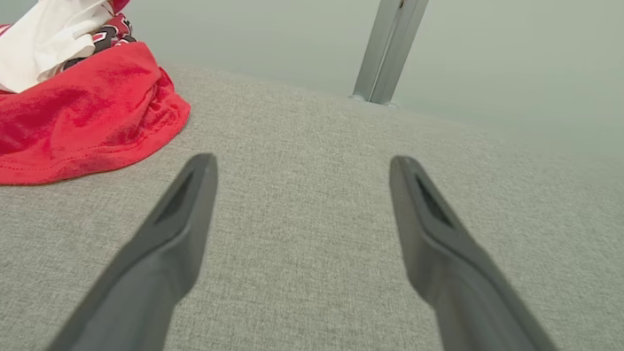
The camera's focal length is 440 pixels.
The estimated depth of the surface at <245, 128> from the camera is 354 millimeters.
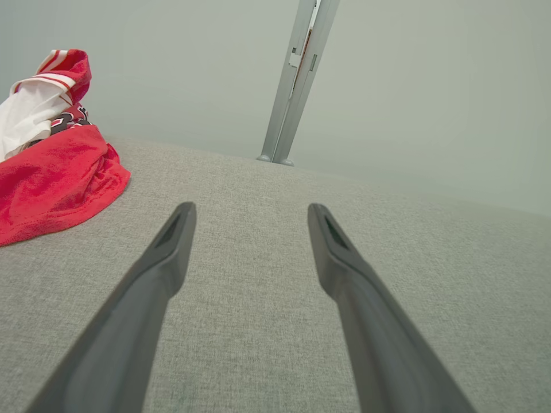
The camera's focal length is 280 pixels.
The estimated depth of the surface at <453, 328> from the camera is 245 millimeters.
